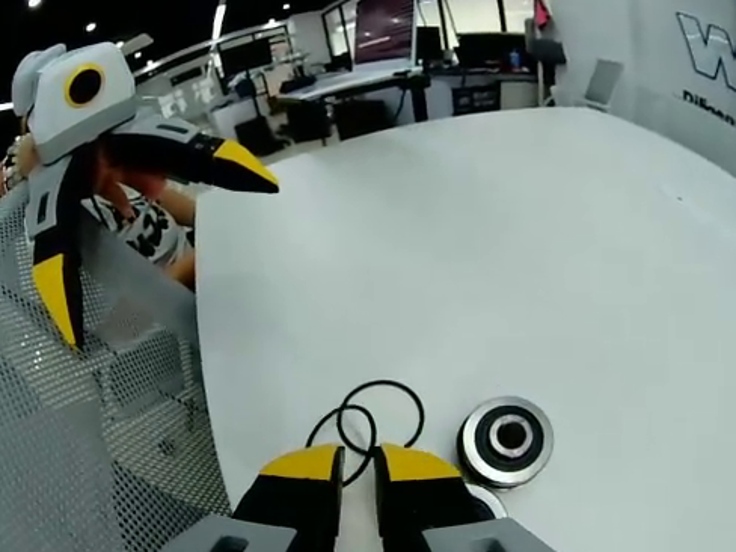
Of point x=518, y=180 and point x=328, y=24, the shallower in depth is point x=518, y=180.
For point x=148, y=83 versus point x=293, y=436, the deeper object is point x=148, y=83.
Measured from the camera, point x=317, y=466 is 83 millimetres away.
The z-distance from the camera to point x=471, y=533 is 50 millimetres.
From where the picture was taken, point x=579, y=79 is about 1536 millimetres away.
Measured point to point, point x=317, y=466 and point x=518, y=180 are 367 millimetres apart.
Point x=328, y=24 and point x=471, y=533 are 5582 millimetres apart.
